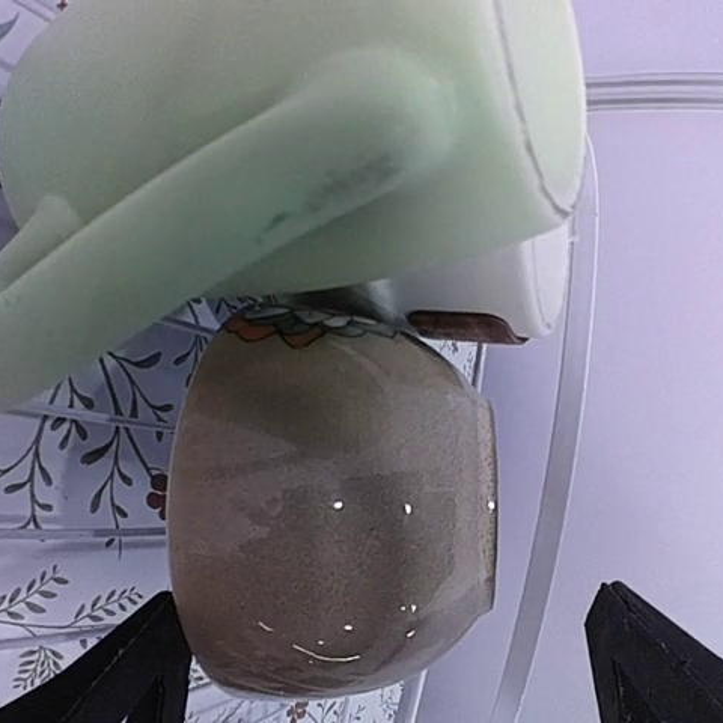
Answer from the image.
**To place the small white cup at (509,294) at the tan bowl at (329,512), would a person move it down or up in the picture?**
down

**The small white cup at (509,294) stays where it is. Does the tan bowl at (329,512) need to be moved left or right to reach it?**
right

**Answer right or left: which side of the gripper is the pale green cup at (276,166) on in the image?**
left

**When the pale green cup at (276,166) is moved over to the small white cup at (509,294), does it end up farther from the camera or closer to it?**
farther

**From the pale green cup at (276,166), is the tan bowl at (329,512) down or up in the frame?**
down

**compared to the tan bowl at (329,512), is the small white cup at (509,294) farther from or closer to the camera?**
farther

